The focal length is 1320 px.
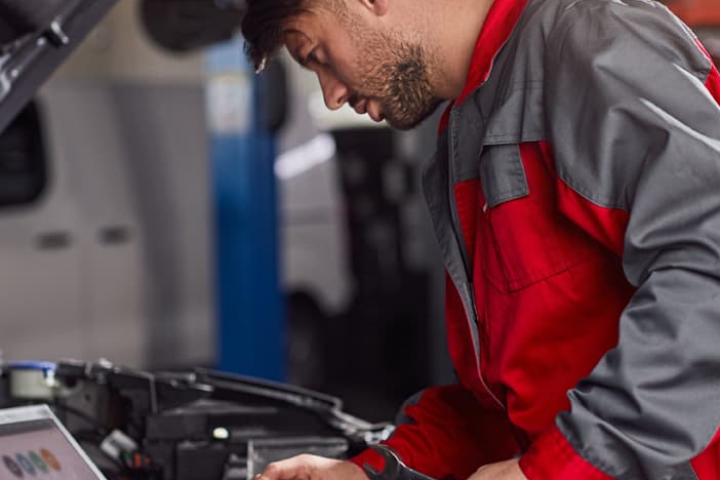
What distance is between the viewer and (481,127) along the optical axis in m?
1.32

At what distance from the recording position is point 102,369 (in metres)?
2.03

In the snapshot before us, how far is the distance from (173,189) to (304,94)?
158cm

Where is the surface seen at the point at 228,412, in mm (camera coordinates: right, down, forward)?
(-200, 262, 1988)

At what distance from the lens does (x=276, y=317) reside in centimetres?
576

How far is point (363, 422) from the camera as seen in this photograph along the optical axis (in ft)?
6.84

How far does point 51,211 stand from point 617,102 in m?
3.91

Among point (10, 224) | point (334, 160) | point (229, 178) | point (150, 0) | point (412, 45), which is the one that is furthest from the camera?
point (334, 160)

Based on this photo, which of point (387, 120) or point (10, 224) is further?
point (10, 224)

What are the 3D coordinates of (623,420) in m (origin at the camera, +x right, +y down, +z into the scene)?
(0.22, 0.15, 1.11)

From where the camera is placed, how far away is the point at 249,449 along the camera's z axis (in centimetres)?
189

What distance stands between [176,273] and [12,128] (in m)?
1.03

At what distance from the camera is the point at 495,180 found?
4.18ft

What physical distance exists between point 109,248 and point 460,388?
3708 mm

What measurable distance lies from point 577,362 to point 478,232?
17 centimetres

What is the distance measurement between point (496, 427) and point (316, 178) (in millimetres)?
5682

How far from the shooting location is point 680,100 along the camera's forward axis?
1.17 meters

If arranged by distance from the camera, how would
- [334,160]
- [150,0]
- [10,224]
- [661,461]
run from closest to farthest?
[661,461] → [150,0] → [10,224] → [334,160]

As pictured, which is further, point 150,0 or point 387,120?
point 150,0

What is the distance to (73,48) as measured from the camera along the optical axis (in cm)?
189

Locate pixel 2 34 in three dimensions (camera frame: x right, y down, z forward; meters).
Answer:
(-0.48, -0.28, 1.79)

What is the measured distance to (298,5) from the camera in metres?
1.34

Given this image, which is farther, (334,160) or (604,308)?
(334,160)
